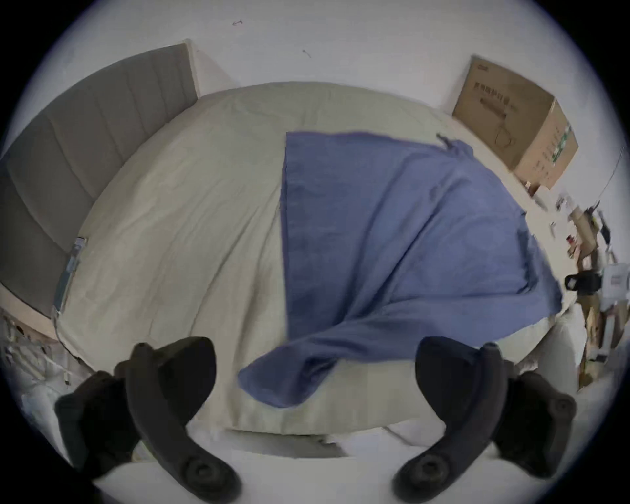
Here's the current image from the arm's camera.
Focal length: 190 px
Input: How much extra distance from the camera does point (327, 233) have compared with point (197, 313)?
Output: 2.1 inches
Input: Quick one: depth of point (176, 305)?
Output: 6.1 inches
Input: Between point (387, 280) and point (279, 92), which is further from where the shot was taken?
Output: Point (279, 92)
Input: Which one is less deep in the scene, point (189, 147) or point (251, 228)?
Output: Point (251, 228)
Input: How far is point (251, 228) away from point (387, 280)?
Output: 6.4 inches
